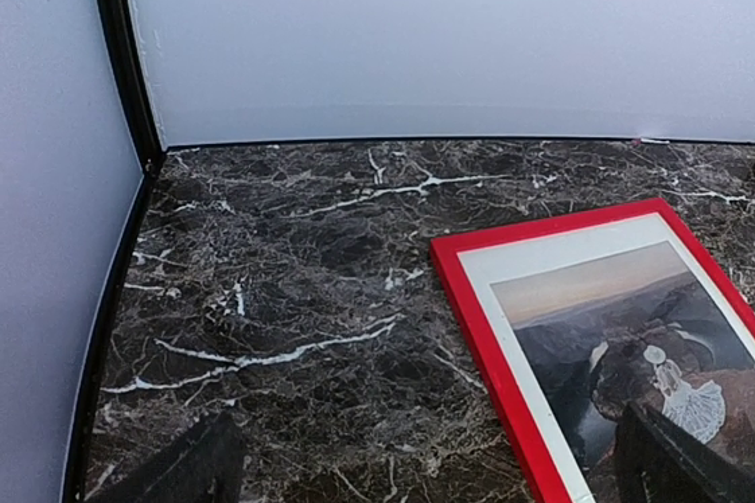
end effector to the bare marble axial:
28cm
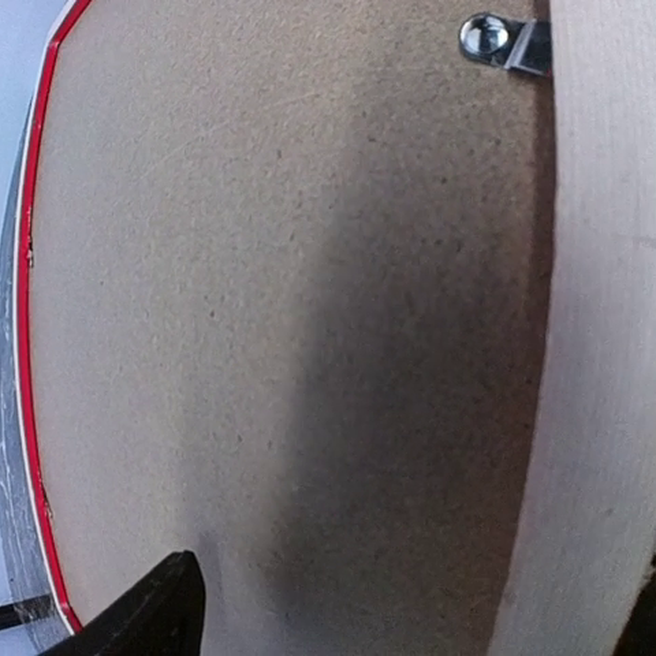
end effector to the small metal clip axial:
4cm
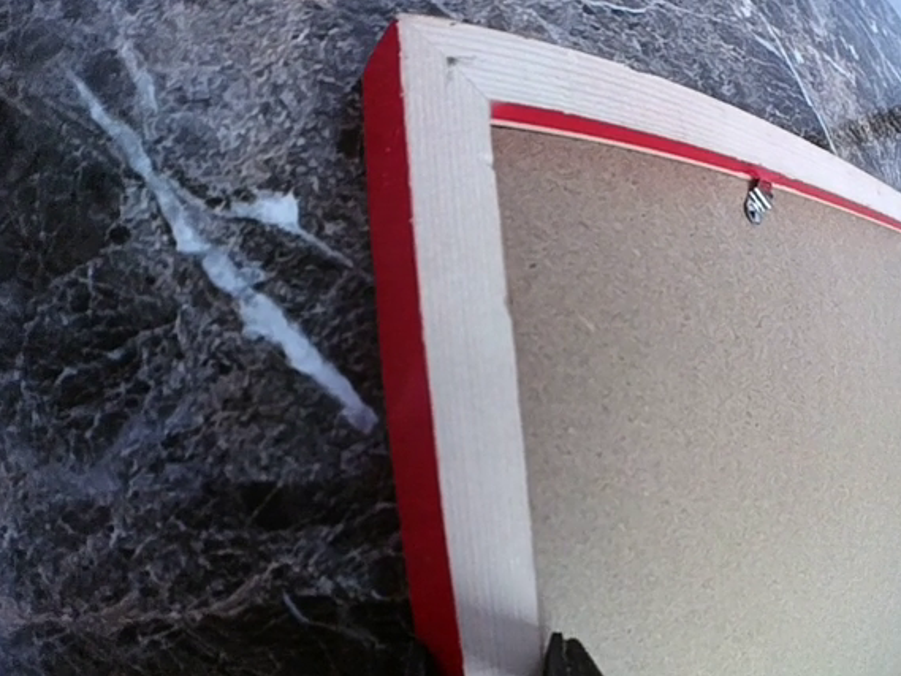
end effector to the brown backing board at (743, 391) axial:
6cm
